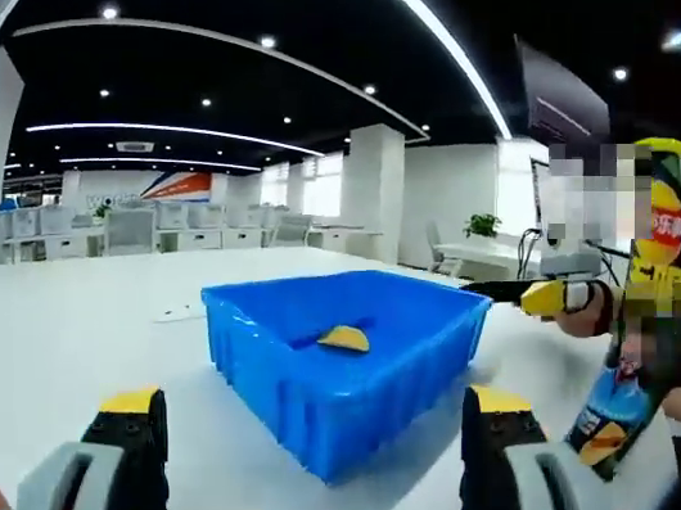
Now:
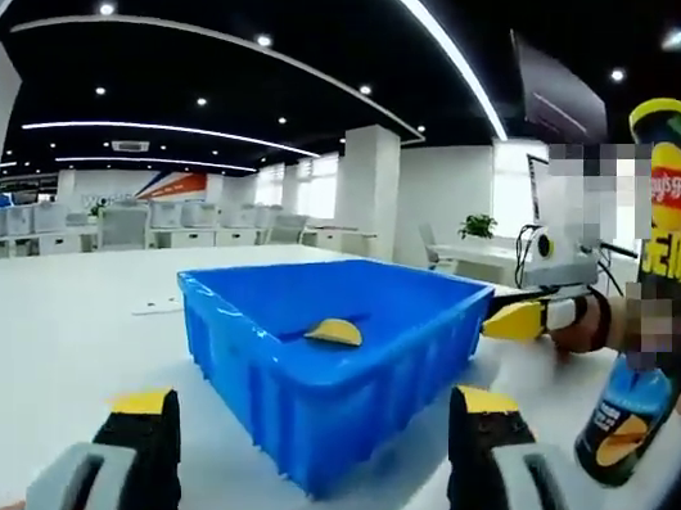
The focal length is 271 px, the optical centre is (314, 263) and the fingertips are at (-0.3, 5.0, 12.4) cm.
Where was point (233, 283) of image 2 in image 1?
[251, 297]
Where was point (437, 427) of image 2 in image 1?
[436, 425]
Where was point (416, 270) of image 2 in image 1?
[426, 280]
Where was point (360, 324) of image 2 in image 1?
[368, 331]
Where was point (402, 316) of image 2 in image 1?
[410, 325]
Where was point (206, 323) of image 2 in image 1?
[228, 334]
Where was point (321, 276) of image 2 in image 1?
[332, 287]
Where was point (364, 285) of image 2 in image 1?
[373, 295]
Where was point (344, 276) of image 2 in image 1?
[355, 286]
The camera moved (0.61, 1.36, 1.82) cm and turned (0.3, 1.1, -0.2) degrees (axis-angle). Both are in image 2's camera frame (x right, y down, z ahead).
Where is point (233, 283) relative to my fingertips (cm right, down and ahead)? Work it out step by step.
In image 1: (251, 297)
Lens distortion: too large to triangulate
Depth by eye ≈ 21.8 cm
Right of the camera ≈ -6.7 cm
Down from the camera ≈ 1.6 cm
From the fingertips = (right, down, depth) − fingertips = (-6.7, 1.6, 21.8) − (-0.3, 5.0, 12.4) = (-6.4, -3.4, 9.4) cm
Between the fingers? no
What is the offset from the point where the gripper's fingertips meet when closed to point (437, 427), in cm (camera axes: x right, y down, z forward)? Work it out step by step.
In image 1: (436, 425)
Lens distortion: too large to triangulate
Depth by eye ≈ 13.7 cm
Right of the camera ≈ 7.9 cm
Down from the camera ≈ 10.5 cm
From the fingertips = (right, down, depth) − fingertips = (7.9, 10.5, 13.7) − (-0.3, 5.0, 12.4) = (8.2, 5.5, 1.3) cm
Between the fingers? no
